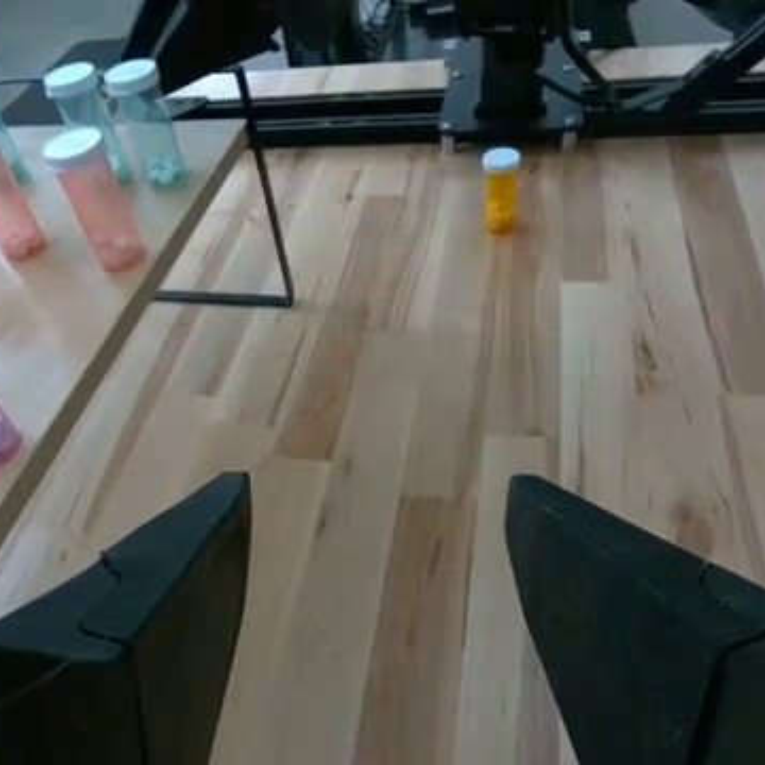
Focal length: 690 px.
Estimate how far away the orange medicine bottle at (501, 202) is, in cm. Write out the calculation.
Physical size ≈ 6.3 cm
Edge pixels: (501, 147), (501, 232)
Apparent size = 232 - 147 = 85 px
Depth = focal length · physical size / apparent size = 690 · 6.3 / 85 = 51.1 cm
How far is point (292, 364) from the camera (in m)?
0.475
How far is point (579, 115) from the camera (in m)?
0.594
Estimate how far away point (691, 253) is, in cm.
48.8
